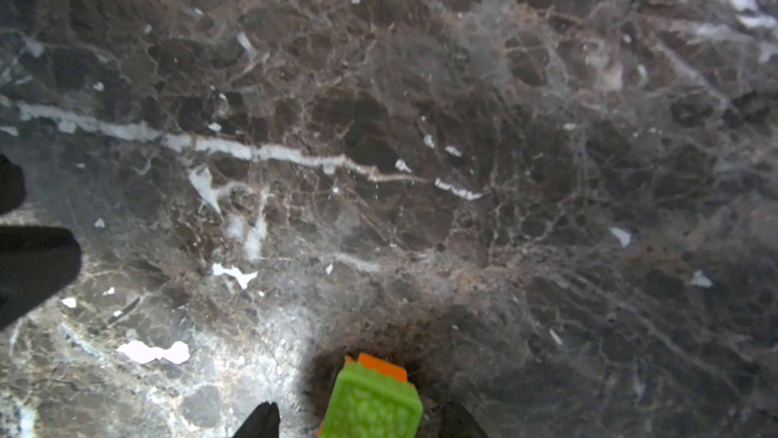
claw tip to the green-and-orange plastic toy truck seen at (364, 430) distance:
12 mm.
